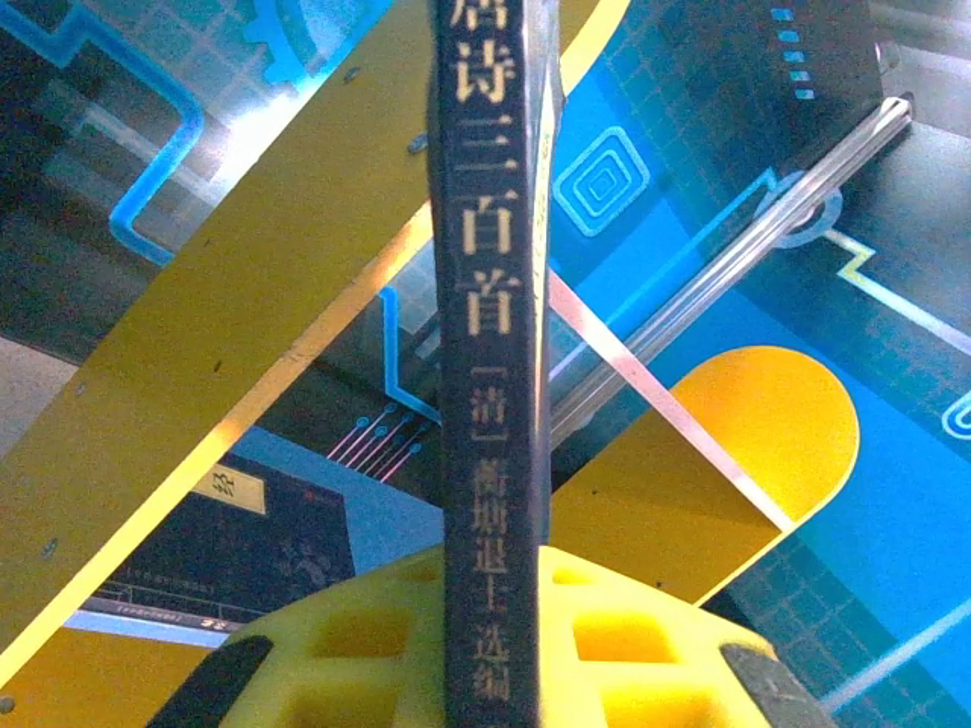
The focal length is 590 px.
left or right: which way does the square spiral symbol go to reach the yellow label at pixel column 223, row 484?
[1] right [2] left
[2]
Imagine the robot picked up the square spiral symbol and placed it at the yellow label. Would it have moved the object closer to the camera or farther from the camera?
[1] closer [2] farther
[1]
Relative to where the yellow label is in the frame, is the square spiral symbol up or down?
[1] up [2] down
[1]
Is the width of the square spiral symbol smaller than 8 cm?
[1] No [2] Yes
[1]
